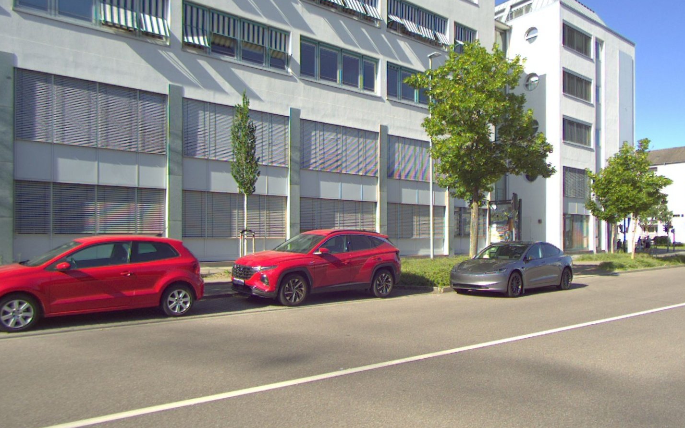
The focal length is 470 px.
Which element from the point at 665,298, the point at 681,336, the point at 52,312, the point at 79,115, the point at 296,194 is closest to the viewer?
the point at 681,336

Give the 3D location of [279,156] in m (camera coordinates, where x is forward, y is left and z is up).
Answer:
(21.47, 2.85, 2.47)

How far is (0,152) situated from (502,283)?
619 inches

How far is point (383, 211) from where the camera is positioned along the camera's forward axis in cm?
2499

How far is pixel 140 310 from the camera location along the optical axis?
29.5ft

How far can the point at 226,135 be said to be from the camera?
20.0 metres

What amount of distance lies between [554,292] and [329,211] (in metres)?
12.6

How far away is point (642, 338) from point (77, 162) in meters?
17.2

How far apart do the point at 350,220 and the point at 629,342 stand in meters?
17.9

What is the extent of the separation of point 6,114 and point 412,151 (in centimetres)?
1839

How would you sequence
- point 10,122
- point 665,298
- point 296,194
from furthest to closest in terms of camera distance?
point 296,194 → point 10,122 → point 665,298

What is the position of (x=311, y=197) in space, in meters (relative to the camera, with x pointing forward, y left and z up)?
(22.69, 1.47, 0.77)

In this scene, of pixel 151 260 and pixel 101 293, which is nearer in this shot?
pixel 101 293

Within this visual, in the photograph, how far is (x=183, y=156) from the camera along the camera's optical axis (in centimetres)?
1890

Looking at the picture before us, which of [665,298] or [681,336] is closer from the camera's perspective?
[681,336]

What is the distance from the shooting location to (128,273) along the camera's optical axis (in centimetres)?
827

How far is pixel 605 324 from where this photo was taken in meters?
7.88

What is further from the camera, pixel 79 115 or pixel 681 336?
pixel 79 115

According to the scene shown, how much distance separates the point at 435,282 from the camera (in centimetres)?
1352

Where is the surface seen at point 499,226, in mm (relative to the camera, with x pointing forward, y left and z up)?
(18410, -6141, -456)

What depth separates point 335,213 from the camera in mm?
23483

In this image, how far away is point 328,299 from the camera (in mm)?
11069

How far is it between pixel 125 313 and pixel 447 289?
28.2ft
